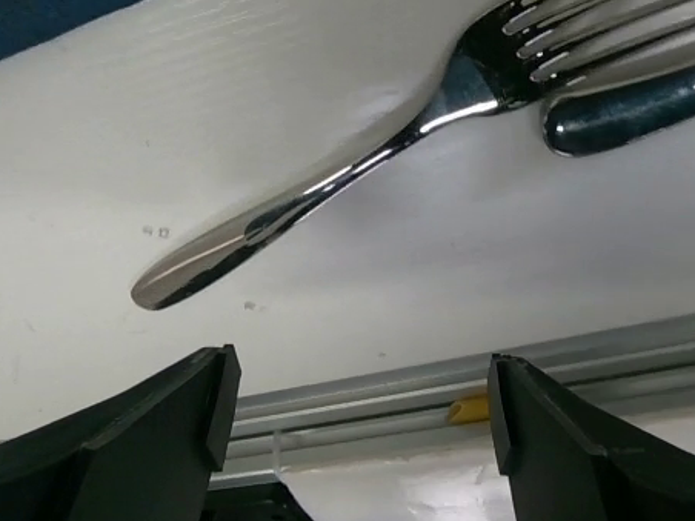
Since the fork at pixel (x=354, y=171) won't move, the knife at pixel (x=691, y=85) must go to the left in the image to meet it.
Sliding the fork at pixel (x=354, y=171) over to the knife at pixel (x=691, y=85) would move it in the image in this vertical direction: up.
